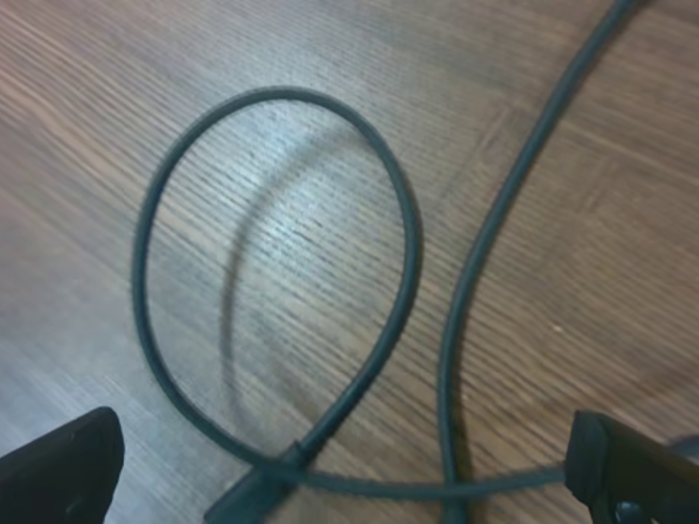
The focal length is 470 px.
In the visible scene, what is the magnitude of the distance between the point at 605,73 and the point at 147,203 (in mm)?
160

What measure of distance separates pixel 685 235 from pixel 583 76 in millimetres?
57

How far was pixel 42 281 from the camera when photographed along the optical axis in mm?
176

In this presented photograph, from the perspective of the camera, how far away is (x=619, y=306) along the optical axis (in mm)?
132

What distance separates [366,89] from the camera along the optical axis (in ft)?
0.533

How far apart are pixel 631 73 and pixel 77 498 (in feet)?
0.584

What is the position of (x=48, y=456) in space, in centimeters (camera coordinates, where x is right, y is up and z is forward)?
(-4.6, -3.0, 7.1)

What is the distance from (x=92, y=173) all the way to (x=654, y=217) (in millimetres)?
193

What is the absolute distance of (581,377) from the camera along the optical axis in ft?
0.429

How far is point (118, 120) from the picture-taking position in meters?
0.183

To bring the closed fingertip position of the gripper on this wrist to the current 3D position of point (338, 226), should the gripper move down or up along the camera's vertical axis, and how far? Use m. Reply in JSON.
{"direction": "up", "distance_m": 0.046}

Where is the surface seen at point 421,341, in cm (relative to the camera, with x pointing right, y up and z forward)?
(2.2, -2.4, 14.2)

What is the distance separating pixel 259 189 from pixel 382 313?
0.060m

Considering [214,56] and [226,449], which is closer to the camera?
[226,449]

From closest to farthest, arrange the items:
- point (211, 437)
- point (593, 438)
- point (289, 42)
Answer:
point (593, 438), point (211, 437), point (289, 42)

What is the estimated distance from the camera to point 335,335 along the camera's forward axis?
0.485ft

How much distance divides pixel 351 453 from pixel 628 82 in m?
0.141

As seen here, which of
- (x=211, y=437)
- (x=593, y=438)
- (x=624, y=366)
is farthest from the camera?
(x=211, y=437)

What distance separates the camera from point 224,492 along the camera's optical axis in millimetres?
146

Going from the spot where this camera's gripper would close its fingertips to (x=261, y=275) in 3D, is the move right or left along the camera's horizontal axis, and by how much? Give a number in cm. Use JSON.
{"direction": "left", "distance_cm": 3.0}

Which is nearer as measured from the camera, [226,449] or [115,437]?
[115,437]

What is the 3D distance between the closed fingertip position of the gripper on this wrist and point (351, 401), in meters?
0.048

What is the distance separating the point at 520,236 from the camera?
14.2cm

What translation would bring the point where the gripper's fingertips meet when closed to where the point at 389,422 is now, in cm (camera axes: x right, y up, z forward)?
(1.1, -1.3, 4.5)

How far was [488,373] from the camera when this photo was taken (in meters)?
0.136

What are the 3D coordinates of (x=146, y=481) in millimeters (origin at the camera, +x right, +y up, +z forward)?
(-65, -71, 152)

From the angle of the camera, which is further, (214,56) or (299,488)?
(214,56)
